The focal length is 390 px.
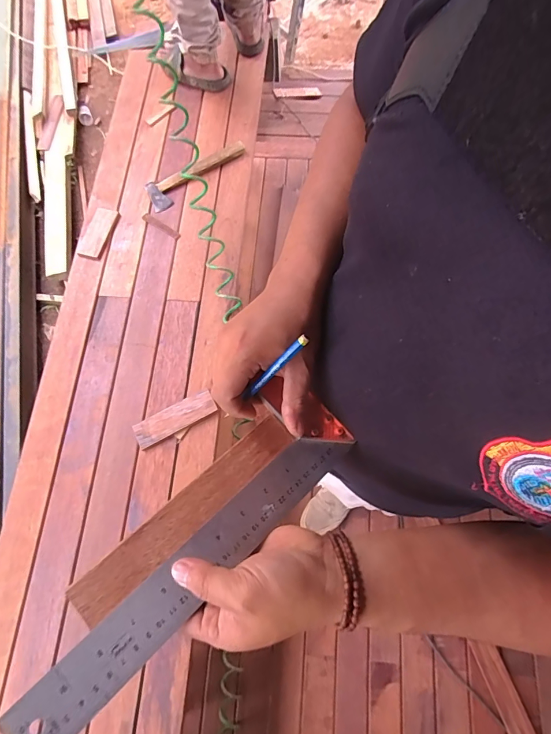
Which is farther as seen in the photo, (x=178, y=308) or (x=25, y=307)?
(x=25, y=307)

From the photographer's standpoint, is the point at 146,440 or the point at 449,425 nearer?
the point at 449,425

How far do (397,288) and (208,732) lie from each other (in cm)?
135.9

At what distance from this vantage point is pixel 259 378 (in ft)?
1.072

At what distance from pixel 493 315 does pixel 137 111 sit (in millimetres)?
1449

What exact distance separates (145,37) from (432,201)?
1706 mm

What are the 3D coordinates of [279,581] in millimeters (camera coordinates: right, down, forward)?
(3, 141, 254)

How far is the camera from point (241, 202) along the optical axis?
112.3cm

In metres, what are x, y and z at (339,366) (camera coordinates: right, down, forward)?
(0.053, 0.000, 0.320)

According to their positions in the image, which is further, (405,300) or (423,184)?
(405,300)

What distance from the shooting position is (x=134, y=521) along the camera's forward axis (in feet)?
2.855

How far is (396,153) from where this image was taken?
0.722 ft

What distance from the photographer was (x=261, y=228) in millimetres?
1619

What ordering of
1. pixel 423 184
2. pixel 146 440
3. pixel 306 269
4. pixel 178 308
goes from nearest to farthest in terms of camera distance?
pixel 423 184, pixel 306 269, pixel 146 440, pixel 178 308

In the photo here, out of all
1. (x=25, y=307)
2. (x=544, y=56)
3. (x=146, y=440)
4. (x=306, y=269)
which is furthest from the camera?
(x=25, y=307)

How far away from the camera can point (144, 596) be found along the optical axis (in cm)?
27.5

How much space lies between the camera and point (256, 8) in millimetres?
1256

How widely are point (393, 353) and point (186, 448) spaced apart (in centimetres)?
74.9

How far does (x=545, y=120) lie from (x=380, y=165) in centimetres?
9.2

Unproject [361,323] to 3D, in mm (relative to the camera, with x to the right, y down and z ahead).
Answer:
(64, -32, 286)

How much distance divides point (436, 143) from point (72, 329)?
40.50 inches

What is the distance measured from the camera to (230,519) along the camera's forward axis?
0.306 meters

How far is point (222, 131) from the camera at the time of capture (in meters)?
1.234
